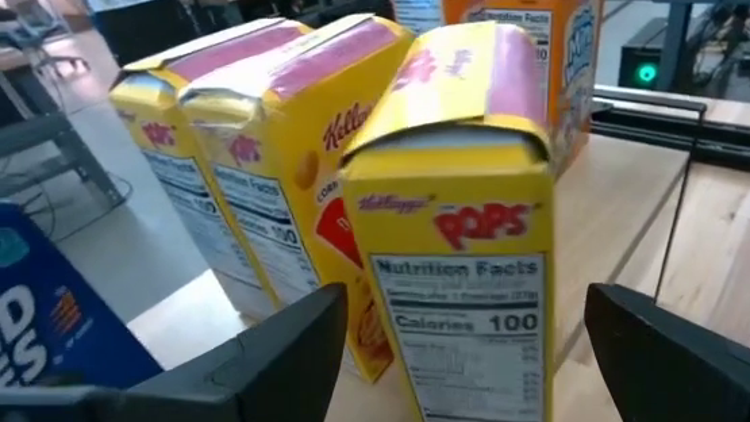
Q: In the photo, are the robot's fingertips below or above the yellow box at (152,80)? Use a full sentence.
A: In the photo, the robot's fingertips are below the yellow box at (152,80).
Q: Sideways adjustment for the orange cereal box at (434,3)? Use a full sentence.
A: The off-center distance of the orange cereal box at (434,3) from the gripper centerline is 1.0 centimetres to the left.
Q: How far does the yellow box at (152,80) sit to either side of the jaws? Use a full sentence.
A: To line the gripper up with the yellow box at (152,80), it needs to move 10.2 centimetres to the left.
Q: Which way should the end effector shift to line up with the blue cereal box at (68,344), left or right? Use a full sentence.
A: To center on the blue cereal box at (68,344), the arm must translate left.
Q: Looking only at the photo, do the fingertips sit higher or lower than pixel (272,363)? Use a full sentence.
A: In the photo, the fingertips appear higher than pixel (272,363).
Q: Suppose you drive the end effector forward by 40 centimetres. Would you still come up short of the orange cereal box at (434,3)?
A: No
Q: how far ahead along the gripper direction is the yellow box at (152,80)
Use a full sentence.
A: Depth-wise, along the approach, the yellow box at (152,80) lies in front of the fingers by 5.2 centimetres.
